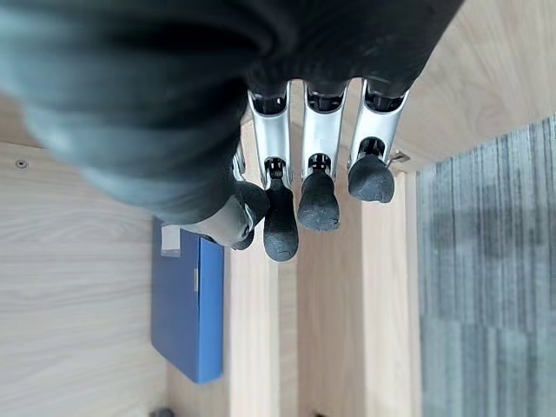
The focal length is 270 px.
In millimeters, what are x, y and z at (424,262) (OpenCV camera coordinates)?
(373, 94, 634)

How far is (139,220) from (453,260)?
2.231 ft

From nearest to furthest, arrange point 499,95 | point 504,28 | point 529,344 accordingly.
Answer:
1. point 504,28
2. point 499,95
3. point 529,344

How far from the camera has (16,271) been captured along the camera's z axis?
43.7 cm

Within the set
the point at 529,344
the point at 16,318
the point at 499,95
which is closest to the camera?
the point at 499,95

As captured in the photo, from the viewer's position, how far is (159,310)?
0.532 m

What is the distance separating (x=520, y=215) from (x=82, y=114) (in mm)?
692

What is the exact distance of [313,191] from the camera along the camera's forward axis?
0.394ft

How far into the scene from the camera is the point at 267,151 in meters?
0.136

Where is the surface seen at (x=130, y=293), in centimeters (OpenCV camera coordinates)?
(-27.0, 14.3, 55.0)

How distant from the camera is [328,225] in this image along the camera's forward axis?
0.389ft

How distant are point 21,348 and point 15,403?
3.39 inches

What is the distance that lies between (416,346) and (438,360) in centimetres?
5.4

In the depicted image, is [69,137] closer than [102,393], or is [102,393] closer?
[69,137]

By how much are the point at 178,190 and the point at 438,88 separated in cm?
40.6

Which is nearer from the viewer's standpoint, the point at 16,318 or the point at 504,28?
the point at 504,28

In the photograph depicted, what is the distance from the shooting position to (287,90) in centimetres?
11.3

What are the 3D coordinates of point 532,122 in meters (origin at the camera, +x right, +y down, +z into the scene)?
(0.468, -0.174, 0.466)

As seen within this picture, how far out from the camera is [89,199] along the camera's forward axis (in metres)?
0.515

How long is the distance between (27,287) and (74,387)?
0.195 meters

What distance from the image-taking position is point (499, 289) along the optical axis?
52.9cm

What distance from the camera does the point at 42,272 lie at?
45.9 centimetres
